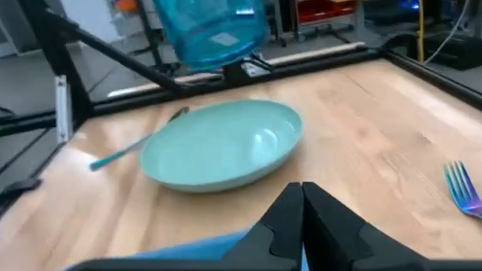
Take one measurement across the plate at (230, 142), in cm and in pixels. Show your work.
Actual size ≈ 22.6 cm
Opposite edges: (142, 165), (301, 128)
Apparent size = √((301 - 142)² + (165 - 128)²) = 163 px
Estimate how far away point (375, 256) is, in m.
0.057
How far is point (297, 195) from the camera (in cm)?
9.0
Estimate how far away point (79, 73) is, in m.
0.665
